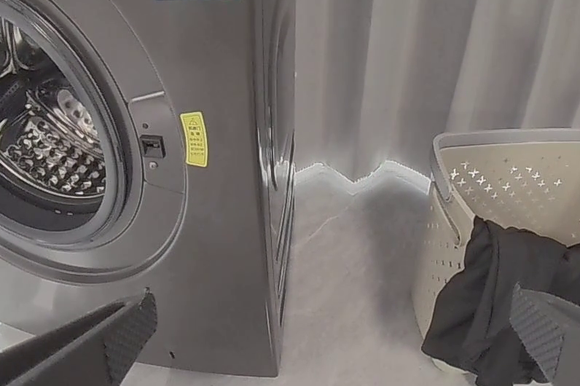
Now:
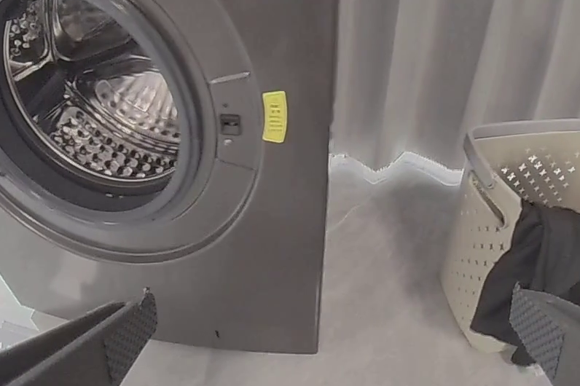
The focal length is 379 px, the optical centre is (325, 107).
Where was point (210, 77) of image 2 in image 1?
[127, 96]
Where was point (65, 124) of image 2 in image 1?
[27, 135]
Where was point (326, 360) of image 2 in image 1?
[287, 384]
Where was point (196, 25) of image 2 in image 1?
[108, 40]
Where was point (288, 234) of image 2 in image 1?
[227, 260]
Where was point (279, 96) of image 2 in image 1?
[196, 117]
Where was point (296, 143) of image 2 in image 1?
[221, 166]
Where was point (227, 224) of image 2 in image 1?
[164, 248]
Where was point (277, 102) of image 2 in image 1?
[195, 123]
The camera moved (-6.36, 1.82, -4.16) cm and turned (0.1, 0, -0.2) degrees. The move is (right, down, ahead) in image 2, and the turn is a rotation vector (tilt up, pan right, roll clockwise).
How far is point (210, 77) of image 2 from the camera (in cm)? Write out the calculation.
In image 1: (127, 96)
Lens distortion: too large to triangulate
Estimated depth ≈ 35.3 cm
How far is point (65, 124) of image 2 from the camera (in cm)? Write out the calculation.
In image 1: (27, 135)
Lens distortion: too large to triangulate
Estimated depth ≈ 62.3 cm
